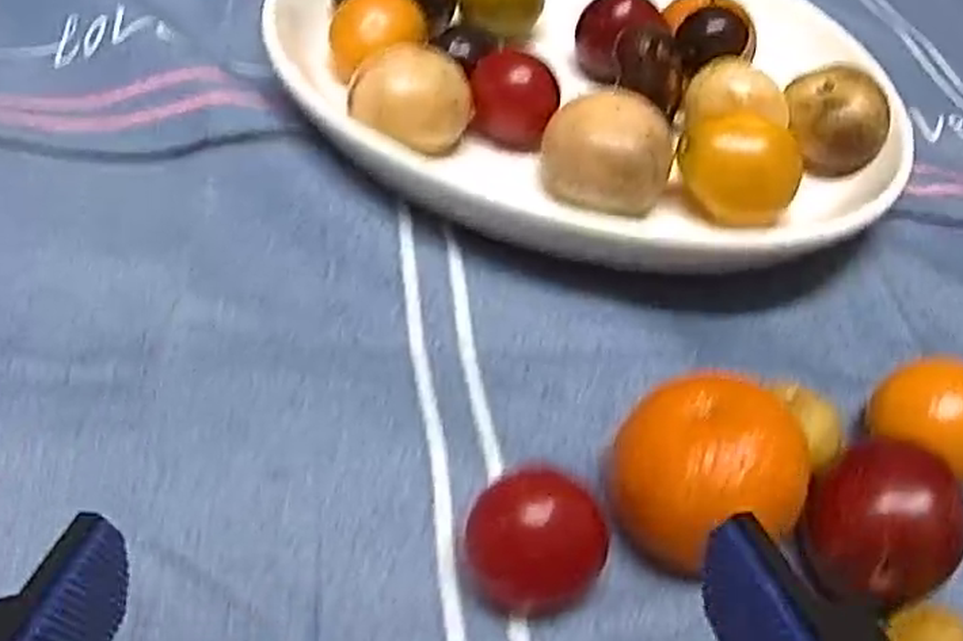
**To swap the small red round fruit seen at (x=535, y=541) and the dark red plum-like fruit seen at (x=885, y=521), which way should someone at the camera slide the dark red plum-like fruit seen at (x=885, y=521), right or left?**
left

**Measuring sideways from the smaller orange fruit seen at (x=935, y=414), which edge of the frame, right or left, could a ruler reach only in the longest distance?**
left

**Seen from the camera, in which direction would pushing the small red round fruit seen at (x=535, y=541) sideways never bring it nearer to the dark red plum-like fruit seen at (x=885, y=521): left or right?**
left

